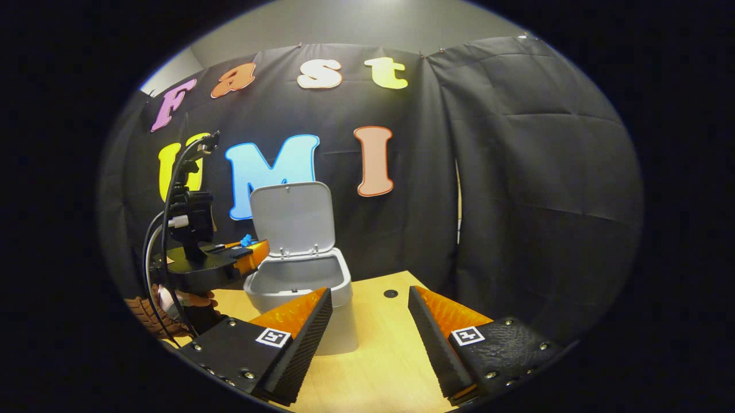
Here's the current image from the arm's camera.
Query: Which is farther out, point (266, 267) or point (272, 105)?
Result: Comparing point (266, 267) with point (272, 105), the object at greater depth is point (272, 105).
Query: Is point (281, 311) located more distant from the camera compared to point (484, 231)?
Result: No
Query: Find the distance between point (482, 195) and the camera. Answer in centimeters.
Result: Point (482, 195) is at a depth of 58.2 centimeters.
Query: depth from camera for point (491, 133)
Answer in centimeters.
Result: Point (491, 133) sits 49.2 centimeters from the camera.
